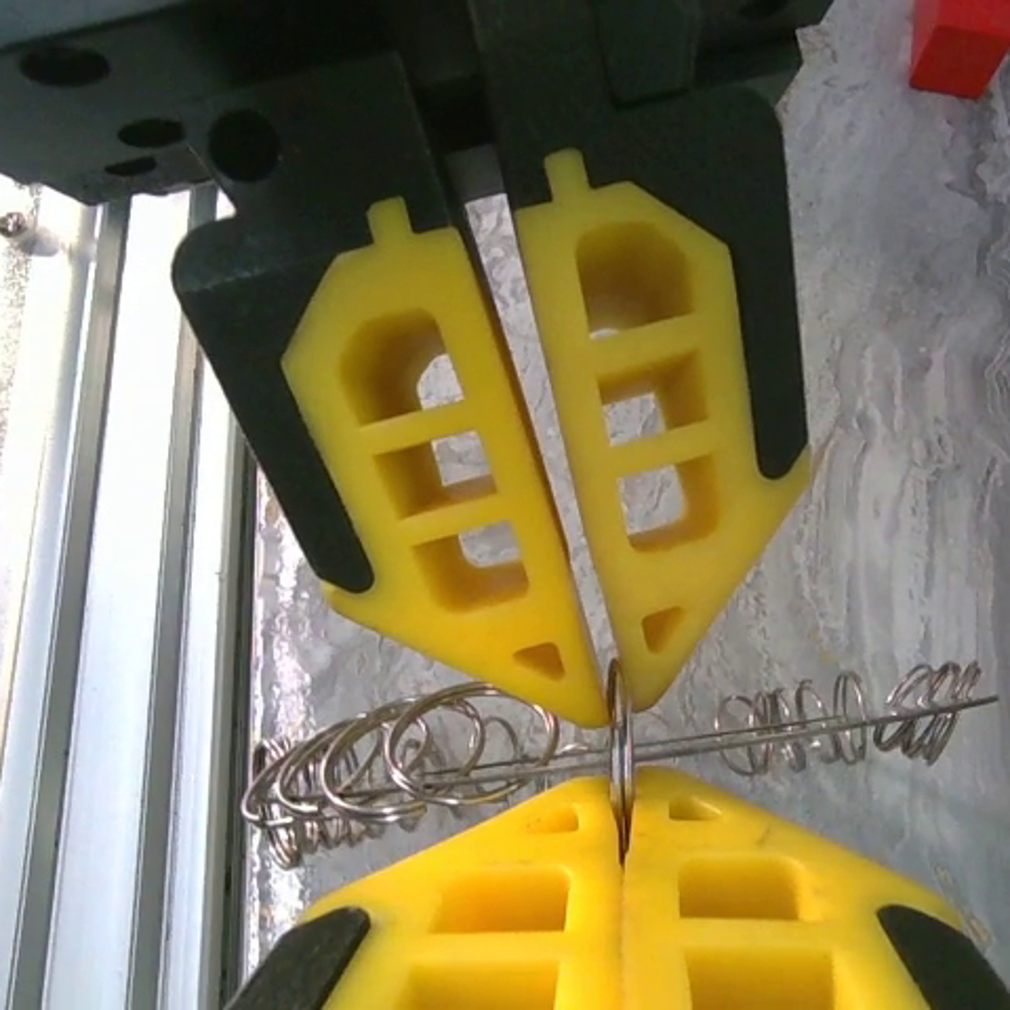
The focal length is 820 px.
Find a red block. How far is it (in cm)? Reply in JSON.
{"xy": [962, 36], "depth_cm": 30.0}
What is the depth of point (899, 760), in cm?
24.0
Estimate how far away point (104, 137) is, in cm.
8.0
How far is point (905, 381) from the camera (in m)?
0.281
